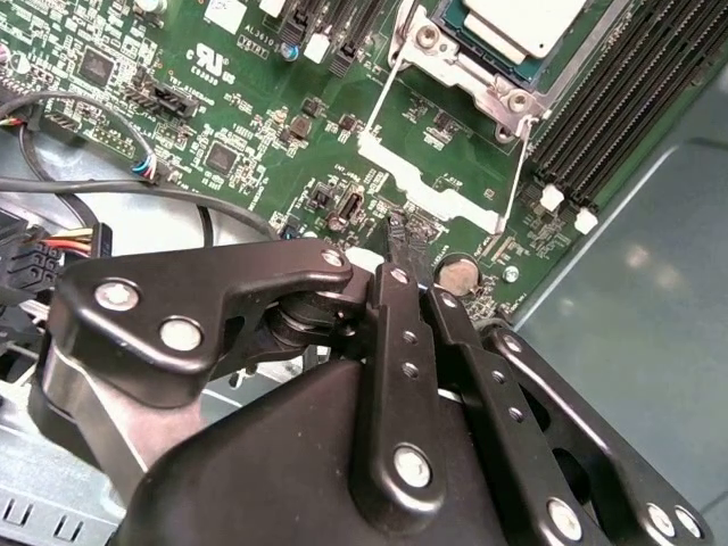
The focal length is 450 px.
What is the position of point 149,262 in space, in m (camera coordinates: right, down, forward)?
(-0.039, -0.001, 0.082)

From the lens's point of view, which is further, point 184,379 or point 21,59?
point 21,59

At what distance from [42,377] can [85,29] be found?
0.519ft

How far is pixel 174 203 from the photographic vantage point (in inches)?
8.50

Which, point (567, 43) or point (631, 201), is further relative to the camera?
point (631, 201)

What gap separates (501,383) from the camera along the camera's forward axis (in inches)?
3.79

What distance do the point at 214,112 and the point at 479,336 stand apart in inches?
5.62

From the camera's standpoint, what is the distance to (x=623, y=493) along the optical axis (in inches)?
3.44

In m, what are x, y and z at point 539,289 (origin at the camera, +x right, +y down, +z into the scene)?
(0.090, 0.010, 0.227)

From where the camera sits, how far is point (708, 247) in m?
0.158

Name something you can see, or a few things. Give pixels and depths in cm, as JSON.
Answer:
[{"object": "cpu", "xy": [527, 22], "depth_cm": 17.1}]

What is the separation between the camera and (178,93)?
0.183 meters

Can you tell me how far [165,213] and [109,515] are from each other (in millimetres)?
130

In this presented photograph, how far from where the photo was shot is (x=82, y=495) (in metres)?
0.165

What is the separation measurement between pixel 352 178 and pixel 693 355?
0.471ft

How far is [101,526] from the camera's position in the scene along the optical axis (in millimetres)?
172

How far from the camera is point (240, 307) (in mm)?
91

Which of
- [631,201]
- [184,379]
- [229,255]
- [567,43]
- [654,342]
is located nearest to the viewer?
[184,379]
